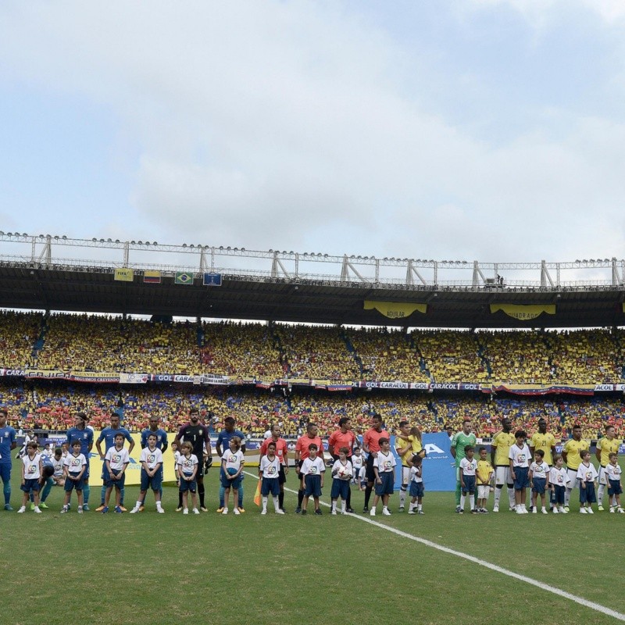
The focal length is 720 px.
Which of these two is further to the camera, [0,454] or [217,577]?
[0,454]

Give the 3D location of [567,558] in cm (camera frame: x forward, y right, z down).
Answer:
(987, 349, 336)

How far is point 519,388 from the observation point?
4481 centimetres

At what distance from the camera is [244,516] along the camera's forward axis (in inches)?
544

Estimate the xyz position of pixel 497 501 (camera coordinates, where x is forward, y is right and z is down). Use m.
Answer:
(15.55, 3.98, 4.09)

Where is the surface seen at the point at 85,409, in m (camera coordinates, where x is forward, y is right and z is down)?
(39.94, -12.57, 5.39)

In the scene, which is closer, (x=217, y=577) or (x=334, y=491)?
(x=217, y=577)

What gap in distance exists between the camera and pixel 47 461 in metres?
17.8

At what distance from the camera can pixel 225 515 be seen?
1389cm

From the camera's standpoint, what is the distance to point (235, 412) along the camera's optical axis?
42.4m

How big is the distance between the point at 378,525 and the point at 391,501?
425 cm

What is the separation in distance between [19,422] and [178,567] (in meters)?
32.0

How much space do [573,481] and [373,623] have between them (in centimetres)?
1114

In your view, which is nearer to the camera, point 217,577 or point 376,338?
point 217,577

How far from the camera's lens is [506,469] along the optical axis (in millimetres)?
15781

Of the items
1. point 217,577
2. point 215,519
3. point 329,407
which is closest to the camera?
point 217,577

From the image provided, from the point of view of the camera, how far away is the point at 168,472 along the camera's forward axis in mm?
19641

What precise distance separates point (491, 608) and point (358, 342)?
41929mm

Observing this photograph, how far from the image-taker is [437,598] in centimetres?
745

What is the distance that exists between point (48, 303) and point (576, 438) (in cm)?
3676

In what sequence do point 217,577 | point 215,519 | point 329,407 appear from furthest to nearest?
point 329,407, point 215,519, point 217,577

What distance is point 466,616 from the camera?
680 cm

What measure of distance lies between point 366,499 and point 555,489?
4.16 meters
